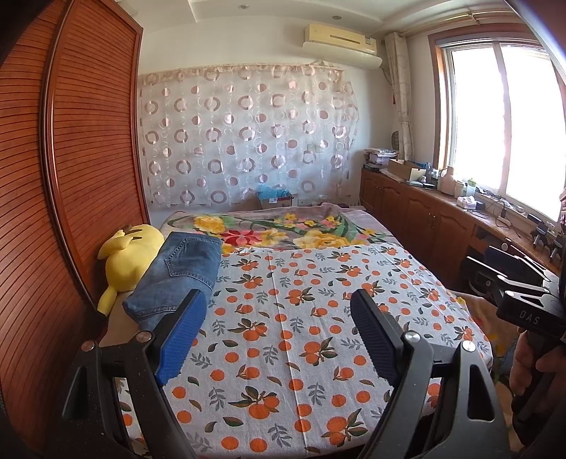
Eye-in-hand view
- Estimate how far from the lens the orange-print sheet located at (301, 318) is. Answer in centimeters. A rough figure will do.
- About 37 centimeters
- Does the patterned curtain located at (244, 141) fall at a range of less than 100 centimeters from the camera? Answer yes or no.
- No
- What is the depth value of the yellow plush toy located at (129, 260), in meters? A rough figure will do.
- About 0.63 meters
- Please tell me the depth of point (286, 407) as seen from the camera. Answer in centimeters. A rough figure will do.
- About 22 centimeters
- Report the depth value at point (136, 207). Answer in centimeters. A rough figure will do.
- About 104 centimeters
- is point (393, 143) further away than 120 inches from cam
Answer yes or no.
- No
